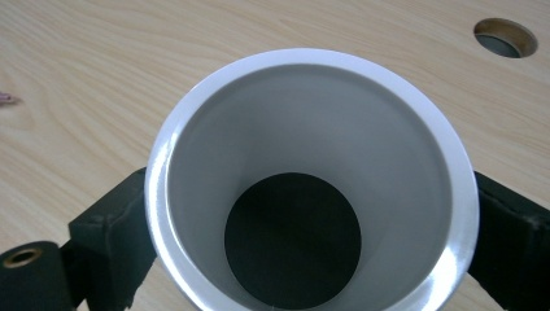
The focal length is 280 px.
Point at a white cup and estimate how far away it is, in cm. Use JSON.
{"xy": [302, 110], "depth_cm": 9.4}
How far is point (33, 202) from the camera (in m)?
0.170
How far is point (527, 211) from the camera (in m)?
0.061
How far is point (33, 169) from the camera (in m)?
0.181
